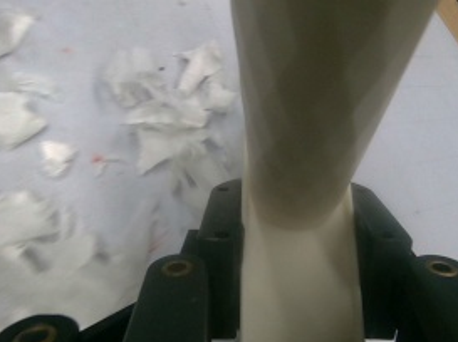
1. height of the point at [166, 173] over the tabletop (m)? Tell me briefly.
Its height is 0.000m.
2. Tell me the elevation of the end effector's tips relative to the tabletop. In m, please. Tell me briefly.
I'd estimate 0.050m.
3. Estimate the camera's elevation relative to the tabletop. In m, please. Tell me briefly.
The camera is at 0.143m.
